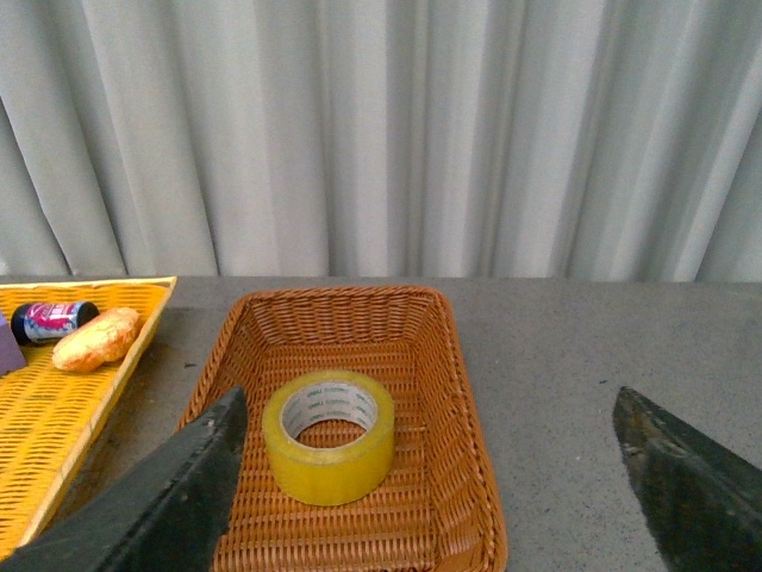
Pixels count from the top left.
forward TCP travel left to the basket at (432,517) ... 0.154 m
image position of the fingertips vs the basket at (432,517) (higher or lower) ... Higher
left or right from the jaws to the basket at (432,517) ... Right
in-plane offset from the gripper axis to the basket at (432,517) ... 0.031 m to the right and 0.265 m down
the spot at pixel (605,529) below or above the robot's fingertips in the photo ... Below
